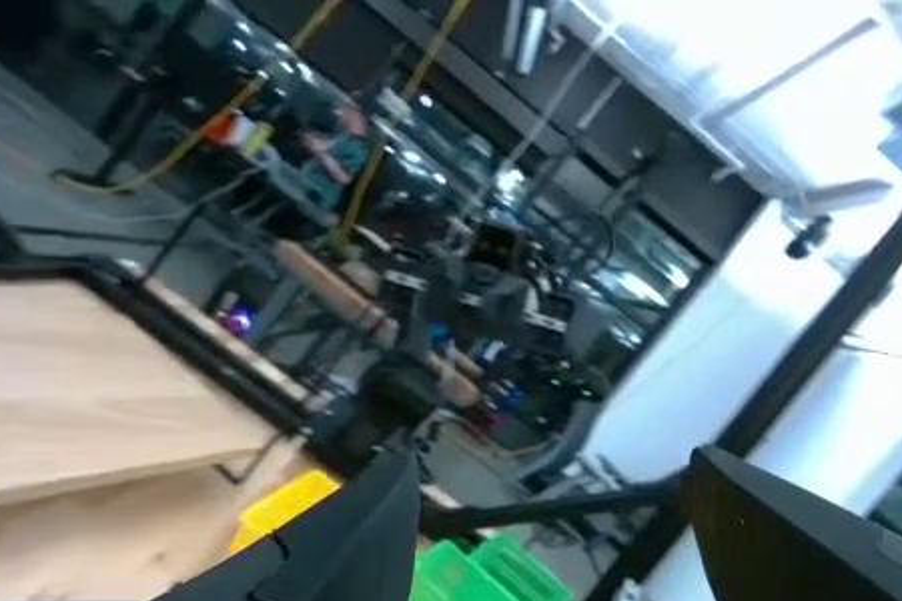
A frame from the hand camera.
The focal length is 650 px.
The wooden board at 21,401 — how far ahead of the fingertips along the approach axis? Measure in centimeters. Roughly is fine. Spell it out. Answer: twenty-seven centimetres
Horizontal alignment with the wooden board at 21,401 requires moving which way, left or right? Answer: left
